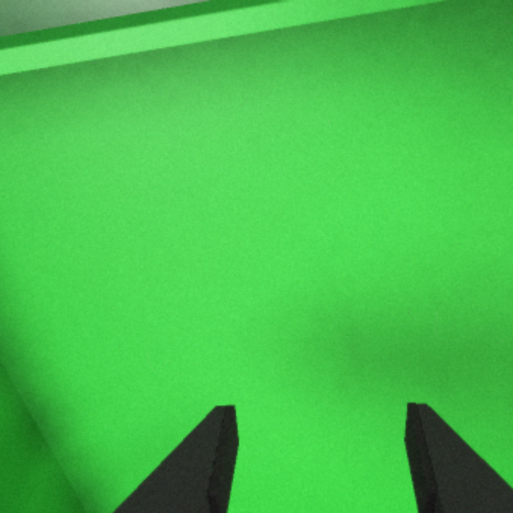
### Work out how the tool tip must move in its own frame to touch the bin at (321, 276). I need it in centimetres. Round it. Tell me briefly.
0 cm right, 1 cm up and 6 cm forward, gripper frame.

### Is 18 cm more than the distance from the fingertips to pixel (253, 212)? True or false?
true

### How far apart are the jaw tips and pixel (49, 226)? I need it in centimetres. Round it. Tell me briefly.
Approximately 12 cm.

